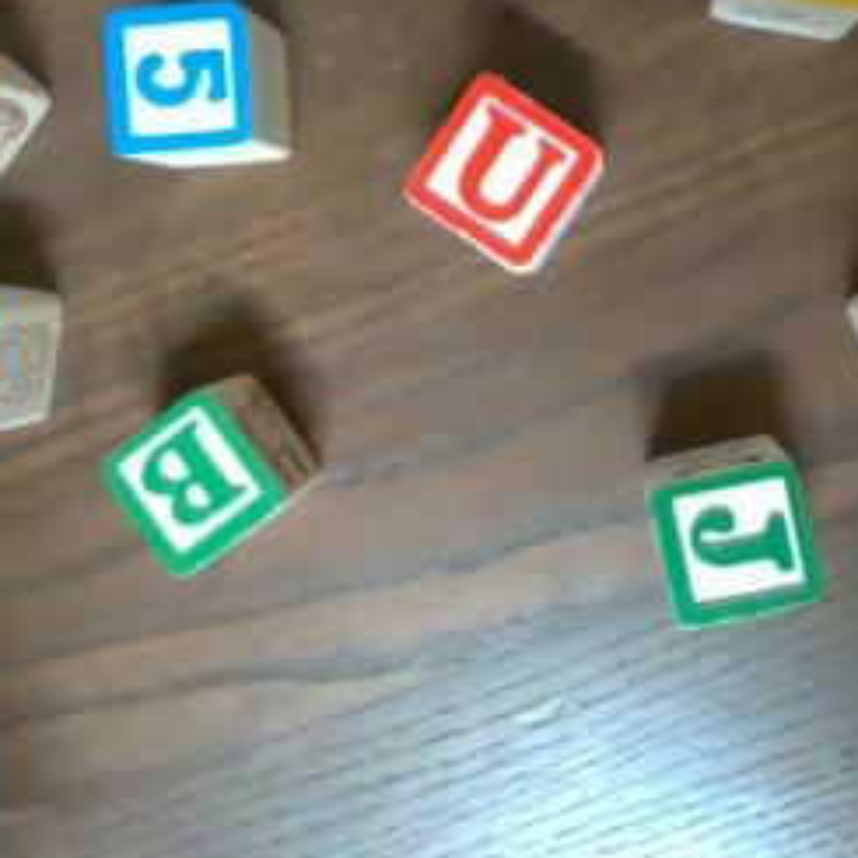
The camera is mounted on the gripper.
How broad is the red-lettered cube at [506, 176]? Reply in plain English. -> My estimate is 3 centimeters.
Along the viewing direction, how far away is the red-lettered cube at [506, 176]? Reply in plain English. -> Close to 23 centimeters.
